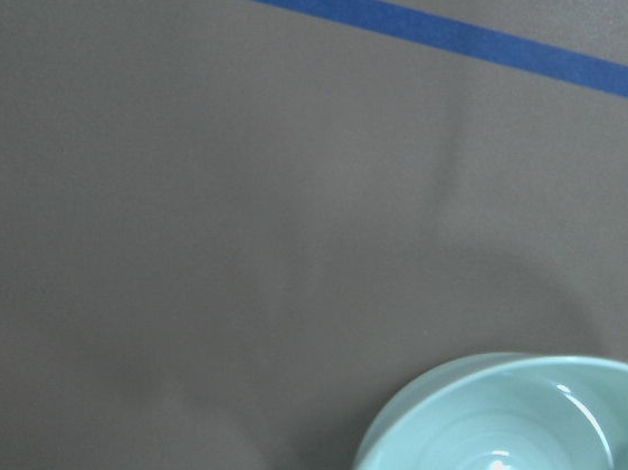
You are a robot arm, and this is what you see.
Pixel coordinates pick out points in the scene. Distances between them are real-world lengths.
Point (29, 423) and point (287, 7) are 163 mm apart.
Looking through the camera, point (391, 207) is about 172 mm away.
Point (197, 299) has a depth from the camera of 173 mm.
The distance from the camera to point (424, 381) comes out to 174 mm.
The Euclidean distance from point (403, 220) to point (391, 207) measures 6 mm.
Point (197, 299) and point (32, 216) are 60 mm apart.
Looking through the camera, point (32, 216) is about 171 mm away.
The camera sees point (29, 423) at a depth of 174 mm.
